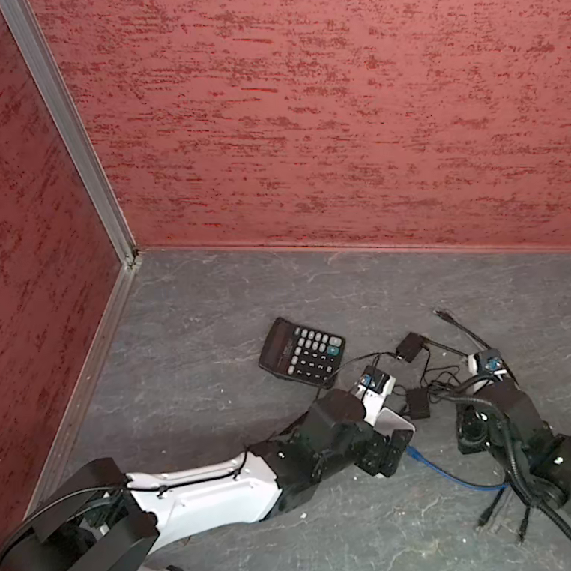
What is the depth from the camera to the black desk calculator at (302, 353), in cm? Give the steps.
True size ≈ 11.7 cm
Opposite edges: (293, 381), (310, 325)
Size in the image = √((310 - 293)² + (381 - 325)²) = 59 px
Focal length ≈ 540 px
Depth = focal length × true size / size in the image = 540 × 11.7 / 59 = 107.1 cm
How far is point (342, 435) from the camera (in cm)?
66.9
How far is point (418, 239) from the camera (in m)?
1.260
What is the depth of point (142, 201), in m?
1.170
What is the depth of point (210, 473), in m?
0.557
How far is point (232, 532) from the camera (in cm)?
84.7
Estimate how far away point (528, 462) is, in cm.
64.4
